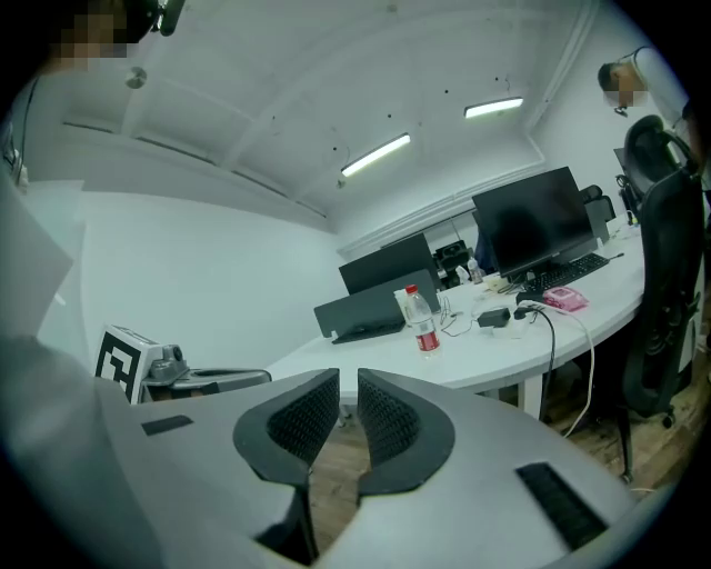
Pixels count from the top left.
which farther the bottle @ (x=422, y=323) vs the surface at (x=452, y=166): The surface at (x=452, y=166)
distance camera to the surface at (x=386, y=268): 1.1 metres
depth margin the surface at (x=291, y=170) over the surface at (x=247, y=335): 1.0 metres
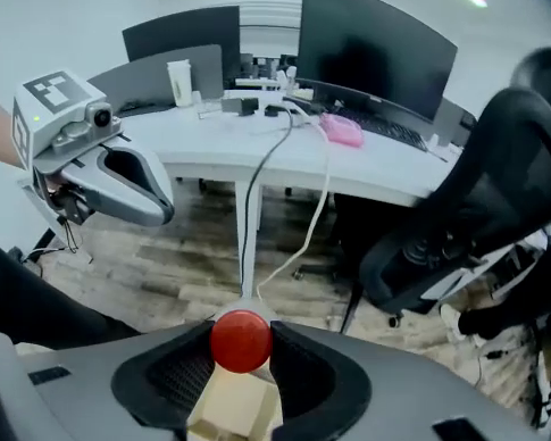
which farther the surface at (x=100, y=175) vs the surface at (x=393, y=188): The surface at (x=393, y=188)
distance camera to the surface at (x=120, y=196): 0.1 metres
